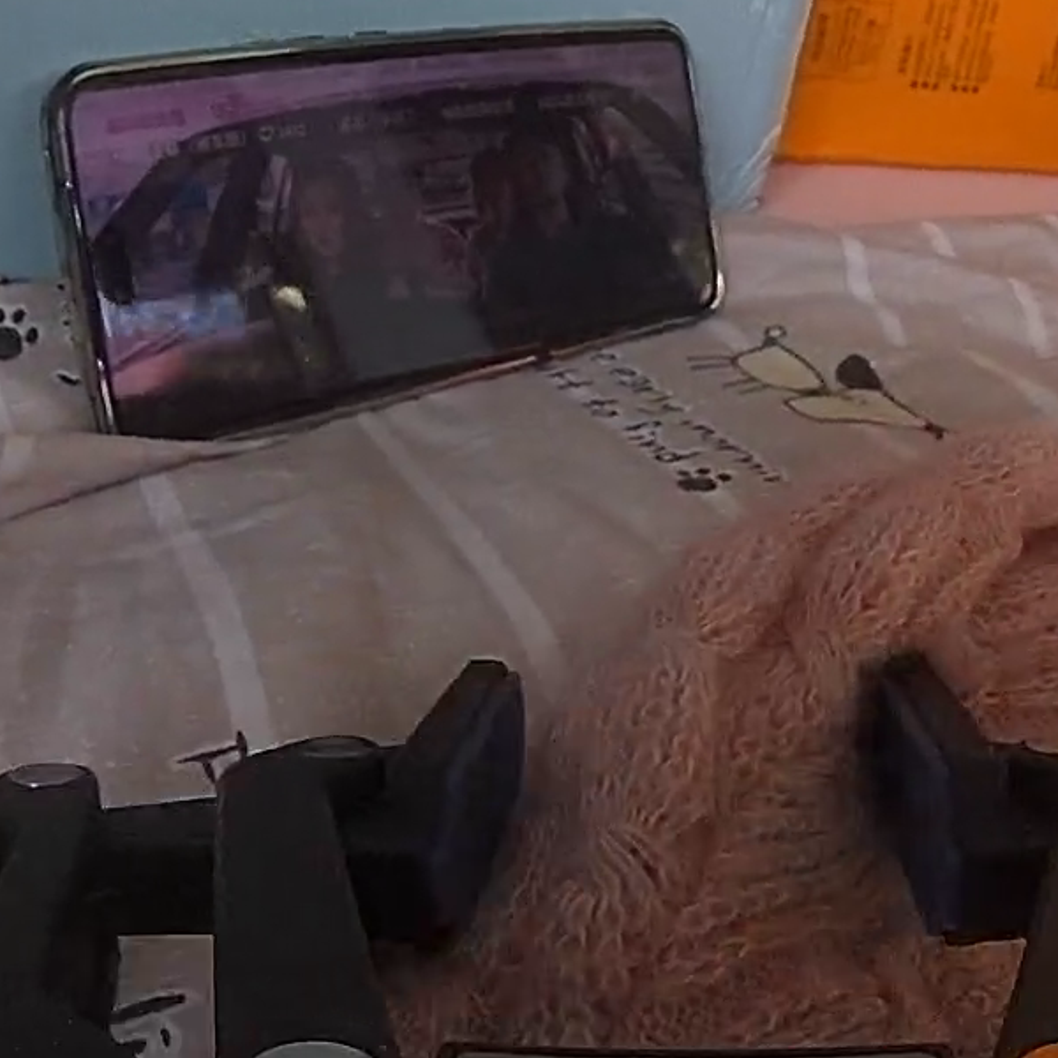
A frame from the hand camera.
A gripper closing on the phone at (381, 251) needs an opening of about seventy-three millimetres.
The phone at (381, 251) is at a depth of two hundred sixty-three millimetres.
